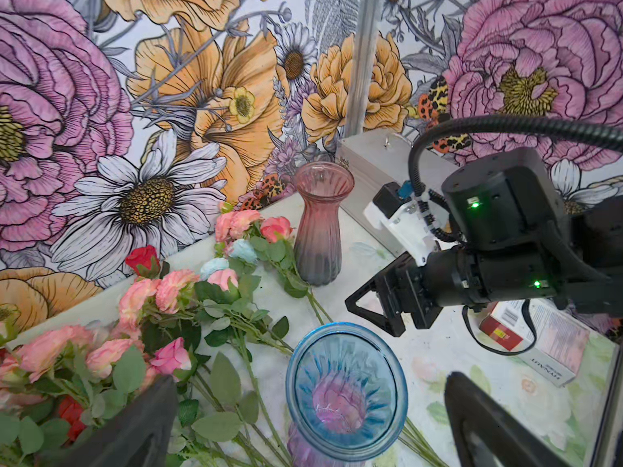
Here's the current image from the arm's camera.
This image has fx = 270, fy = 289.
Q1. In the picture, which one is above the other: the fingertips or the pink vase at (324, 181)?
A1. the pink vase at (324, 181)

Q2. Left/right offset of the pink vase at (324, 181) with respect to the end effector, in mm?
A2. right: 16

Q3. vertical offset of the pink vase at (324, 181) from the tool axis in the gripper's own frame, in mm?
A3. down: 41

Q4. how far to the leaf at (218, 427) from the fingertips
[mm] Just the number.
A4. 328

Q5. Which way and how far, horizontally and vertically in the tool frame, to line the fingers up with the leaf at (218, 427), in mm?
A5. left: 121, then down: 269

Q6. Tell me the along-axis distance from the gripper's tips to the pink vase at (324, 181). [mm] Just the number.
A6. 380

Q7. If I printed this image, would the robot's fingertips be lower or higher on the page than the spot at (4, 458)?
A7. higher

